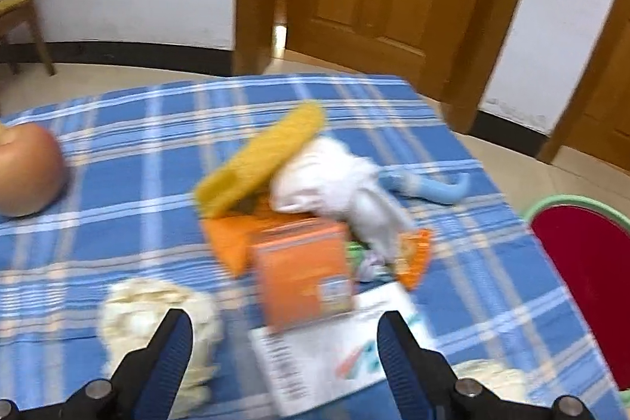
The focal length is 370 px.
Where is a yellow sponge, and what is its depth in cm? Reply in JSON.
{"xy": [264, 160], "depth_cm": 18.9}
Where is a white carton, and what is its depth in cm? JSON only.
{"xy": [335, 352], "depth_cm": 17.6}
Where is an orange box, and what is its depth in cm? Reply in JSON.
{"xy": [303, 275], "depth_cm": 16.6}
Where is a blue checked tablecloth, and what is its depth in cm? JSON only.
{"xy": [13, 304], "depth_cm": 18.6}
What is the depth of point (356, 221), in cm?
21.2
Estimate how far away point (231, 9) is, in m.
1.206
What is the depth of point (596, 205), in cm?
32.5
